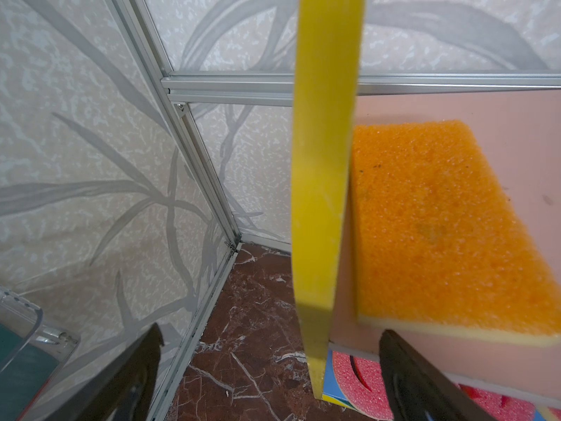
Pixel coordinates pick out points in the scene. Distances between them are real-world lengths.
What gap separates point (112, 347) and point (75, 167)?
27.7 centimetres

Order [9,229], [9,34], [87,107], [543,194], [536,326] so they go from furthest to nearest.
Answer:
1. [87,107]
2. [9,229]
3. [9,34]
4. [543,194]
5. [536,326]

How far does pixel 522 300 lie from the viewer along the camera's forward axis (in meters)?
0.091

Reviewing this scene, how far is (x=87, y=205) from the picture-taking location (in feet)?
0.997

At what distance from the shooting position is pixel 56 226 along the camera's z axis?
0.900 feet

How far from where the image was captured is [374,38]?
260 mm

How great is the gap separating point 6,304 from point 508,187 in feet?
1.283

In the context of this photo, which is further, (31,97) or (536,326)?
(31,97)

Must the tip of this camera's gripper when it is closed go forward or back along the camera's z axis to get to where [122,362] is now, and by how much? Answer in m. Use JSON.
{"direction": "back", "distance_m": 0.021}

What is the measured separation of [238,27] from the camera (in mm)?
289

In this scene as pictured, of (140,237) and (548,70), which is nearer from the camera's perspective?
(548,70)

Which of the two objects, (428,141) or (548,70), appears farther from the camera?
(548,70)

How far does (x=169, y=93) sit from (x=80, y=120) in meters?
0.127

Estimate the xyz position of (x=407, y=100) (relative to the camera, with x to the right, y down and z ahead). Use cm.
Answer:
(10.8, -8.8, 20.7)

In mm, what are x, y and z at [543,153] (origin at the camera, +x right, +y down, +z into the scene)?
(162, -33, 154)

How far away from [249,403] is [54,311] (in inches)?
13.40

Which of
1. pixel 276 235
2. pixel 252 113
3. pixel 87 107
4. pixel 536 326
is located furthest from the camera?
pixel 276 235

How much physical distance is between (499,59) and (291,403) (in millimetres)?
530

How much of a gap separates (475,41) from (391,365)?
29.8 centimetres

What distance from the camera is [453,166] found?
0.131 m

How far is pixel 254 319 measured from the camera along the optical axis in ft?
1.680

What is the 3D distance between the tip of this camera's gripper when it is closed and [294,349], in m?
0.431

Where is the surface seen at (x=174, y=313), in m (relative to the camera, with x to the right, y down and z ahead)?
(-0.233, 0.211, 0.509)

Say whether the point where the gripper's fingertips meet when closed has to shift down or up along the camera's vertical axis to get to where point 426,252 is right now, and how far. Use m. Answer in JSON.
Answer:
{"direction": "up", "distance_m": 0.034}

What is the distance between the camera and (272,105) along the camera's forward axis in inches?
12.86

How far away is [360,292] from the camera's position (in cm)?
10.1

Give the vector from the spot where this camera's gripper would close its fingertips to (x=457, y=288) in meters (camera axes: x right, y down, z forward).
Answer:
(0.074, -0.022, 0.001)
